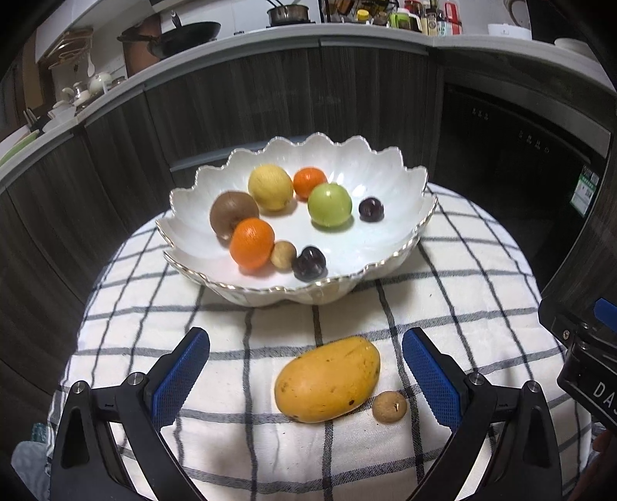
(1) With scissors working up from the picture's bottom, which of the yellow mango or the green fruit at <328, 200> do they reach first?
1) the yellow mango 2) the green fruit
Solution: 1)
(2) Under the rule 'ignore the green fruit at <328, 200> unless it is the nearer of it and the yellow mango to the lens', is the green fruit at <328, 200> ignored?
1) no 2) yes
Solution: 2)
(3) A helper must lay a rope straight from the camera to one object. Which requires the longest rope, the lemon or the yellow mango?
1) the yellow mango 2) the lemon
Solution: 2)
